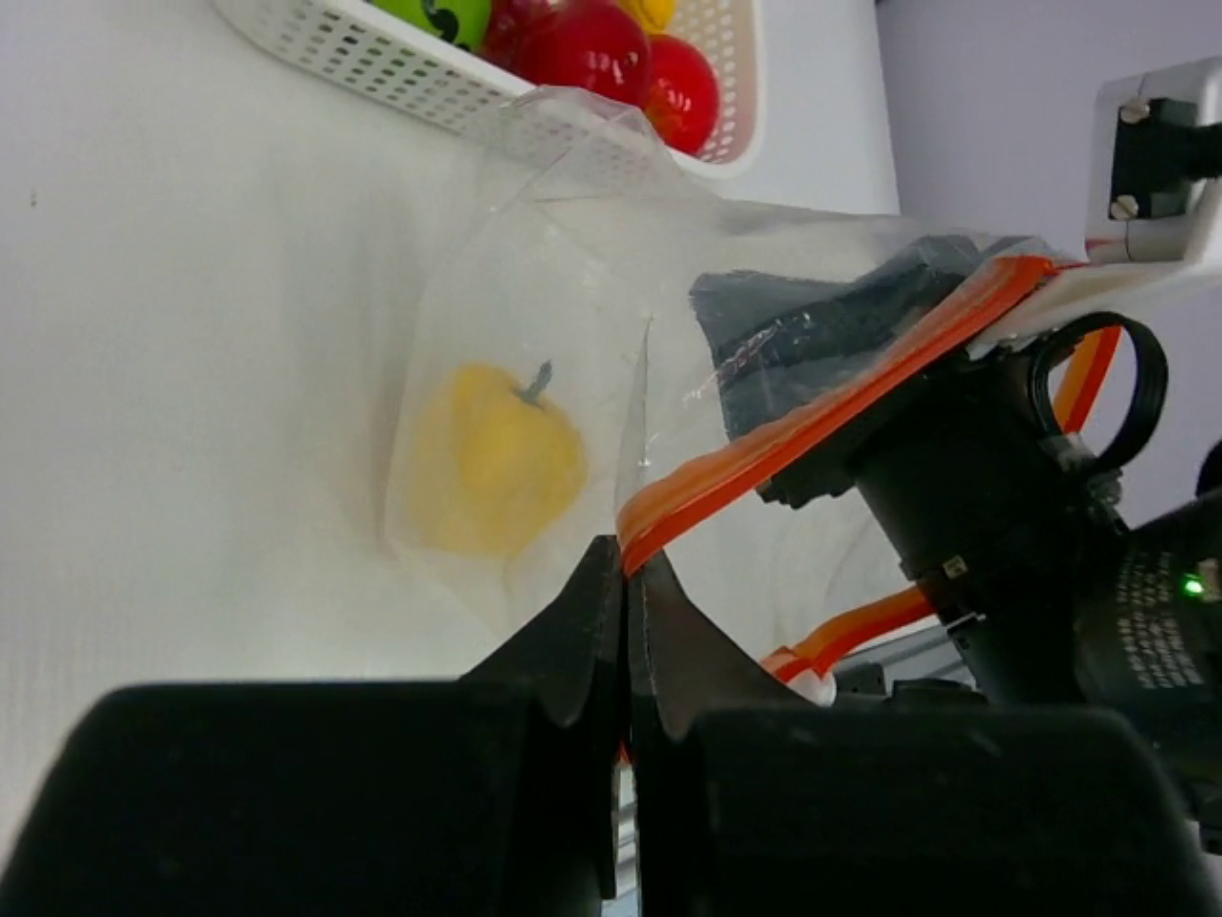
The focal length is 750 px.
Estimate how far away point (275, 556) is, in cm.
33.6
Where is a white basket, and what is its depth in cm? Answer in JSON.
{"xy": [350, 42], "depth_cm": 33.4}
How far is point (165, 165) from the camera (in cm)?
32.4
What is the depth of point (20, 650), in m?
0.272
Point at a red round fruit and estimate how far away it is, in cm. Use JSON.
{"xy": [592, 46], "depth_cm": 39.2}
